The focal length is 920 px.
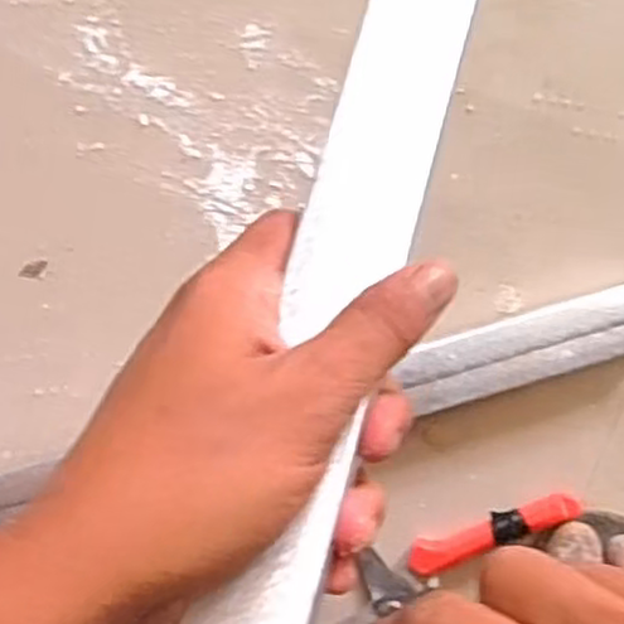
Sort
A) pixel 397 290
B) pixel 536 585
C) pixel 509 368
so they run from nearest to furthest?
pixel 536 585, pixel 397 290, pixel 509 368

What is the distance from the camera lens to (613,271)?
47.7cm

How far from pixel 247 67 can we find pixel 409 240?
0.24m

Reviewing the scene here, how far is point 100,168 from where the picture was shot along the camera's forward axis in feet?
1.61

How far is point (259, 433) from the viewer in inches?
8.70

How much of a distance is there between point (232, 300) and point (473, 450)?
0.28 meters

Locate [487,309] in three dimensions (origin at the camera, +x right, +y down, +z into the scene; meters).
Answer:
(0.092, -0.001, 0.479)

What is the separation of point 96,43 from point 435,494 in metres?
0.30

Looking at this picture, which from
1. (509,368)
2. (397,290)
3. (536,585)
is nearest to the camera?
(536,585)

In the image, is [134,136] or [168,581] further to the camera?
[134,136]

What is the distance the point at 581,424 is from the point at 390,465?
10.7 cm

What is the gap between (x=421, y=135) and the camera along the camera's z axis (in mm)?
286

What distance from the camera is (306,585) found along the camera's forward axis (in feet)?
0.79

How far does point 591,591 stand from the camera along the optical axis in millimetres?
203

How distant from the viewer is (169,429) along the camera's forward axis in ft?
0.72

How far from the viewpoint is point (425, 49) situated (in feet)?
0.97

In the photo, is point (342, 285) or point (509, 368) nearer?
point (342, 285)

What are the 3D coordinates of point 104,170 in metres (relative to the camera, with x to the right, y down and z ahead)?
(-0.107, -0.073, 0.492)

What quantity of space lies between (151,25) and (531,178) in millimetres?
211

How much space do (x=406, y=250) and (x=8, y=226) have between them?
306 millimetres

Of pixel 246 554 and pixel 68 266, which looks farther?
pixel 68 266

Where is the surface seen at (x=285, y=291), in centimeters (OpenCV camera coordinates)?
(-0.8, -0.6, 27.3)

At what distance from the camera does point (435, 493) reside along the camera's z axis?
497 mm
